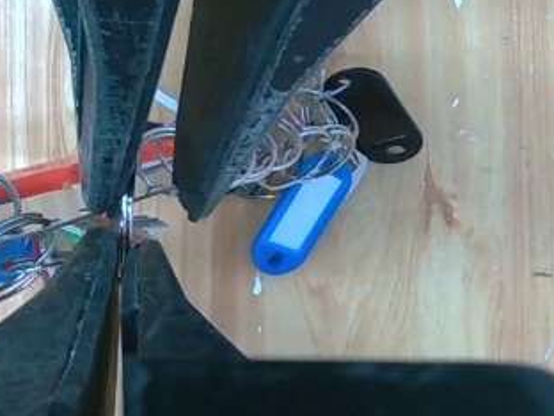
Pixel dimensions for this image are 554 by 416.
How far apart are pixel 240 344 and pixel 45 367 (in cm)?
20.1

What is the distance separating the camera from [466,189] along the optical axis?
0.944 ft

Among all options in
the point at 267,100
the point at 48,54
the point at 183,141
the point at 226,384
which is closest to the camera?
the point at 226,384

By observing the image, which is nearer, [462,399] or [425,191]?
[462,399]

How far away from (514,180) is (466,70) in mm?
43

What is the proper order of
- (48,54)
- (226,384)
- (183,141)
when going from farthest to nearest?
1. (48,54)
2. (183,141)
3. (226,384)

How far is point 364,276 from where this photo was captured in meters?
0.285

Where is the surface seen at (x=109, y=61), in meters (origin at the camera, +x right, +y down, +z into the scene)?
(-0.023, -0.020, 0.103)

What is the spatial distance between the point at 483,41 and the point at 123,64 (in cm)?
20.6

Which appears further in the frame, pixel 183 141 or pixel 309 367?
pixel 183 141

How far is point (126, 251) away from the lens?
0.134 metres

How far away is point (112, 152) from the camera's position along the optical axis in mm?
120

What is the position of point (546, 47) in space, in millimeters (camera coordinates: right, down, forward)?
(94, -58, 287)

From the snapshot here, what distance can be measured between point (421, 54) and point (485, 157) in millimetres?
44

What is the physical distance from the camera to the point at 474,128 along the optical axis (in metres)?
0.286

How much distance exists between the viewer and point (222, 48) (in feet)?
0.392

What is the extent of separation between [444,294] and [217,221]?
0.087 meters

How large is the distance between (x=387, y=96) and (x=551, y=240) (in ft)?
0.268

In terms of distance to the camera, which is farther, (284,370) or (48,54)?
(48,54)

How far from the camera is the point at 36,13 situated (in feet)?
0.841

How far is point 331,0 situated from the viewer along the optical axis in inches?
3.98

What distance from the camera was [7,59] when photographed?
0.256m

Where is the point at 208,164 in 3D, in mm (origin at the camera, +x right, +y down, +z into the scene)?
(-12, -8, 130)
